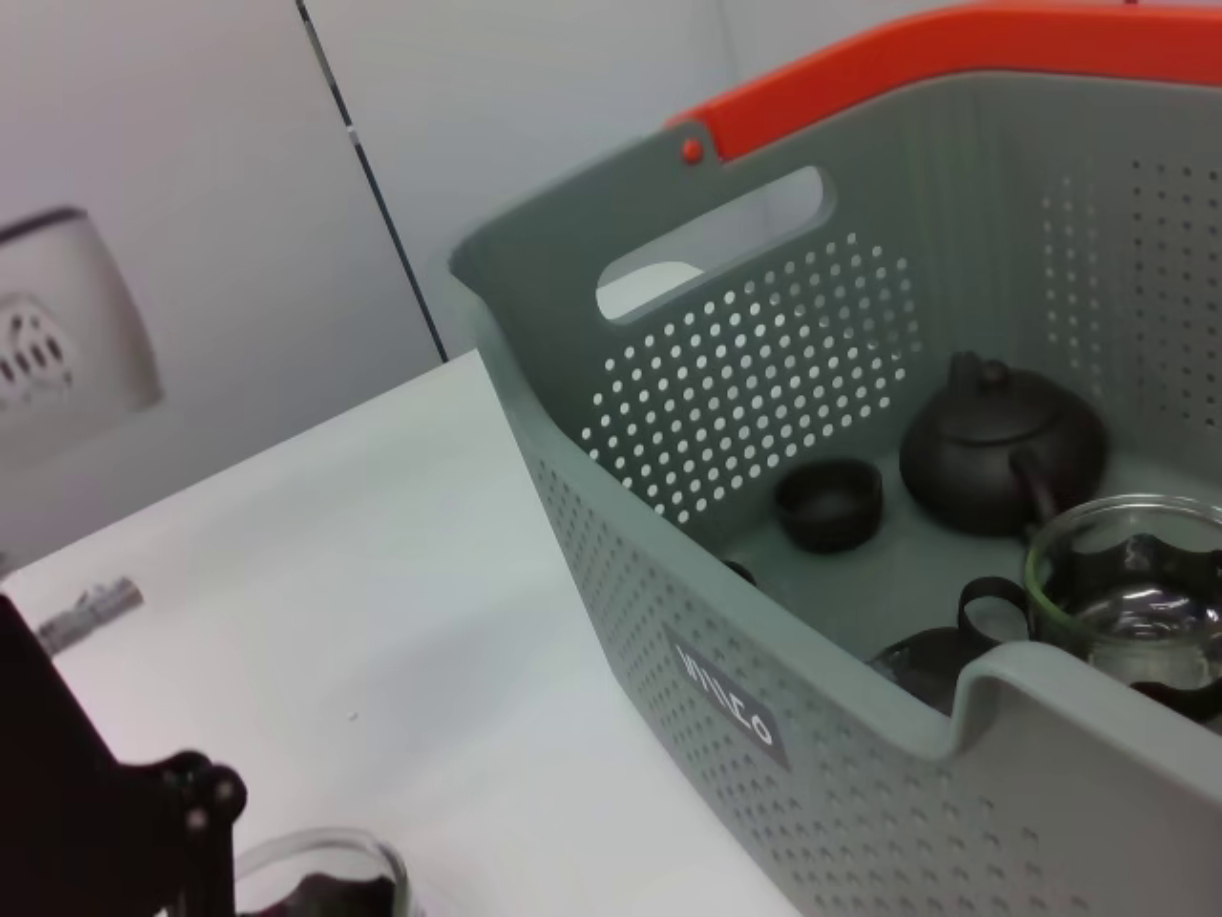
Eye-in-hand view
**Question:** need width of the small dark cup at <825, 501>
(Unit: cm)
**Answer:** 4.6 centimeters

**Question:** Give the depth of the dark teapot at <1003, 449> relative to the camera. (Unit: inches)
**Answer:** 18.3 inches

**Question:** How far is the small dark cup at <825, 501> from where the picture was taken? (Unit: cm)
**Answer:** 50.9 centimeters

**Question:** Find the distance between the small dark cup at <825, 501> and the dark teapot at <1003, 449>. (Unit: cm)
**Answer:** 8.0 centimeters

